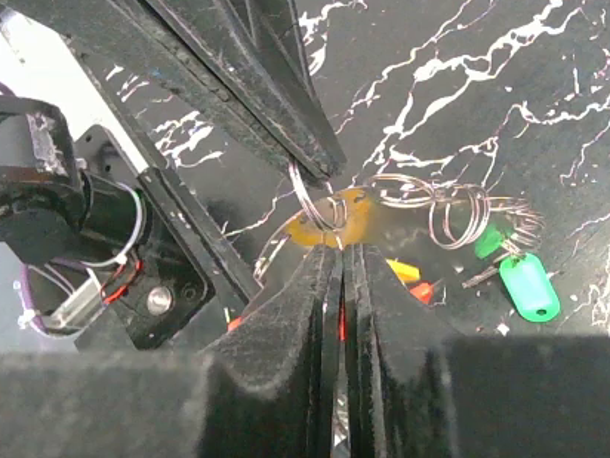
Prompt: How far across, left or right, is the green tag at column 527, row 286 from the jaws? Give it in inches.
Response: For the green tag at column 527, row 286: 4 inches right.

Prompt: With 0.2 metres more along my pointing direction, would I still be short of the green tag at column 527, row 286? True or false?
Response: False.

